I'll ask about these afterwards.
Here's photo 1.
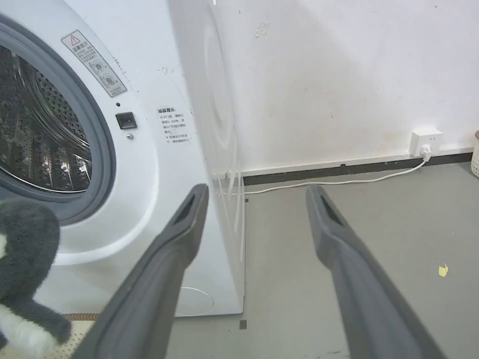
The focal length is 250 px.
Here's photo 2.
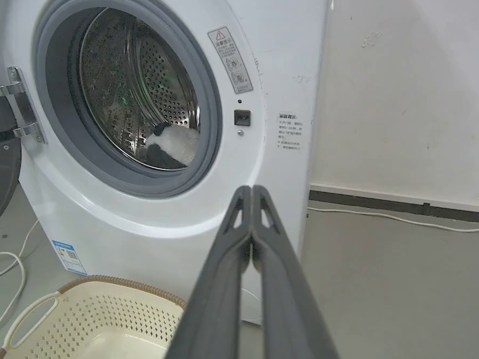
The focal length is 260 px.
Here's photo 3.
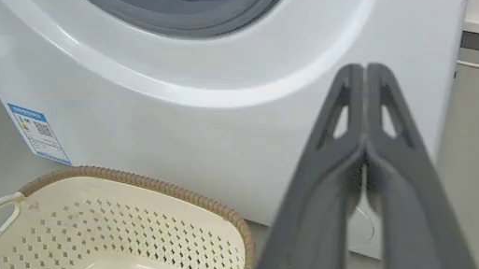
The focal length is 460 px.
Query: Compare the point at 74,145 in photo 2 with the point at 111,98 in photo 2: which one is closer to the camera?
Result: the point at 74,145 in photo 2
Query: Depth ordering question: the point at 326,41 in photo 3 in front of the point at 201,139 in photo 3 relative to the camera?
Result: yes
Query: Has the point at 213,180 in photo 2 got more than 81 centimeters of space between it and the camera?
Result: no
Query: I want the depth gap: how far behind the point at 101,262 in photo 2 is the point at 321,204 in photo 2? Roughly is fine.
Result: ~33 centimeters
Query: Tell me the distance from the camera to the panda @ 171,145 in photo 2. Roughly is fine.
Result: ~61 centimeters
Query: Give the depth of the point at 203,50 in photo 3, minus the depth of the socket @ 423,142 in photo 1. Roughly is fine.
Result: -33 centimeters
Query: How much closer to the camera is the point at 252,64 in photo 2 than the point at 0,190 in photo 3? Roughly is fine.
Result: 51 centimeters
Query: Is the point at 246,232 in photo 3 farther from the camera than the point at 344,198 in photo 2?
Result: no
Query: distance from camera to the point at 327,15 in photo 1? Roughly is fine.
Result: ~68 centimeters
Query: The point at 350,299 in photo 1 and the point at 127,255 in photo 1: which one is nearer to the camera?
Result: the point at 350,299 in photo 1
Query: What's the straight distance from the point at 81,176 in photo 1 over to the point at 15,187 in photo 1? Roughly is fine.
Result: ~11 centimeters
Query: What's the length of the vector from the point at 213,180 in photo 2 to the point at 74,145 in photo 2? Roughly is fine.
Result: ~28 centimeters
